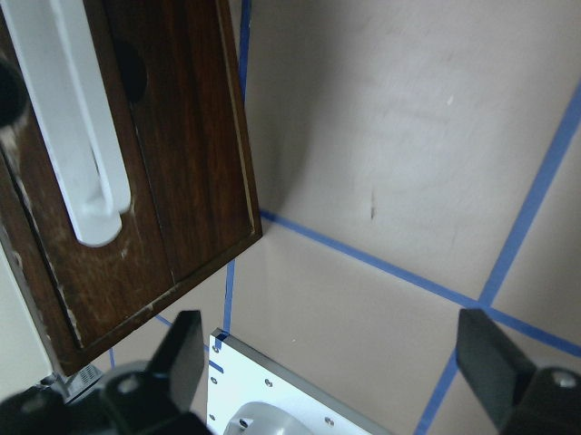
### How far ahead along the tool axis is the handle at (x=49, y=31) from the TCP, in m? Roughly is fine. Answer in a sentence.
For the fingertips to be even with the handle at (x=49, y=31), the arm must advance 0.07 m.

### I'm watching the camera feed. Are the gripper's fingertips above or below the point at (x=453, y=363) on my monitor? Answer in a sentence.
The gripper's fingertips appear above the point at (x=453, y=363) in the shot.

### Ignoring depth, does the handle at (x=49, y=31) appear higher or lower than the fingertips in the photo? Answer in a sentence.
The handle at (x=49, y=31) is higher in the photo.

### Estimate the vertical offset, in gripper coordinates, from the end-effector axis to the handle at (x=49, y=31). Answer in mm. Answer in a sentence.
In the tool frame, the vertical correction needed to align with the handle at (x=49, y=31) is 118 mm up.

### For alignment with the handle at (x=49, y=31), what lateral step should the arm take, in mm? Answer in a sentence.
The horizontal offset in the image from the tool tip to the handle at (x=49, y=31) is 137 mm left.

